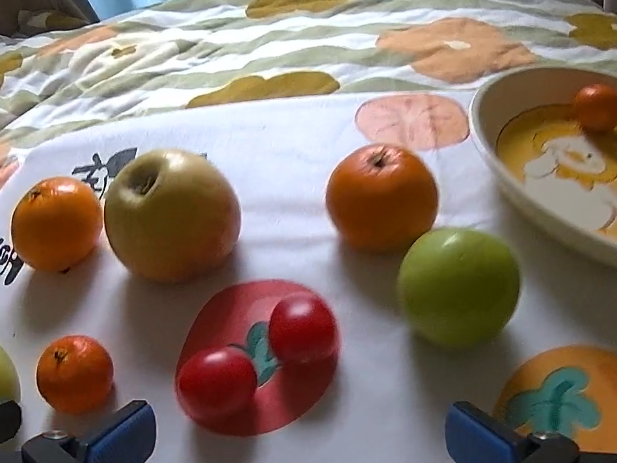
Compared to the bowl near [523, 90], is the small red tomato near [303, 328] more to the left or to the right in this photo?
Options: right | left

left

Relative to the bowl near [523, 90], is the small red tomato near [303, 328] up or down in the image?
Options: down | up

down

Would a finger opening of 1.5 centimeters be too small for the small red tomato near [303, 328]?
Options: No | Yes

Yes

